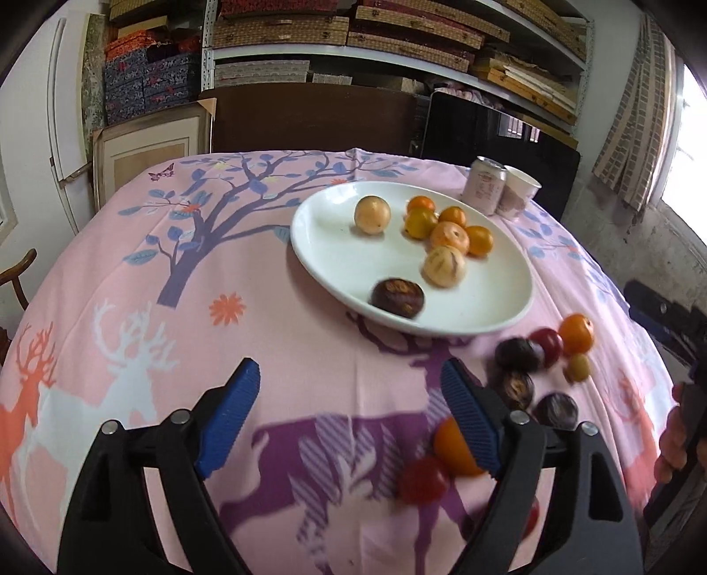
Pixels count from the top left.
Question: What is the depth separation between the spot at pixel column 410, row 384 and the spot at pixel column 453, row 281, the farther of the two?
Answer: 5.4 centimeters.

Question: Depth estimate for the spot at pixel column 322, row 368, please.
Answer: 18.2 centimeters.

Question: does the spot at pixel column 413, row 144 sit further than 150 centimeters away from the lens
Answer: Nope.

